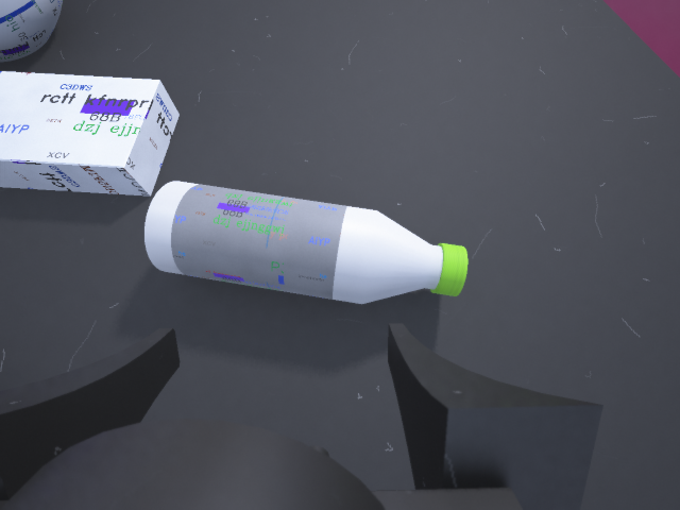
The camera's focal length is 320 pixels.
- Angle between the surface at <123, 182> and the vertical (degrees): 0°
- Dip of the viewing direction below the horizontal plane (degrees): 67°
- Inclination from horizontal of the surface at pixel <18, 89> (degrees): 0°
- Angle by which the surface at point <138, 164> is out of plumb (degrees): 0°
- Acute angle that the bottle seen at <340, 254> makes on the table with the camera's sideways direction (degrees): 9°
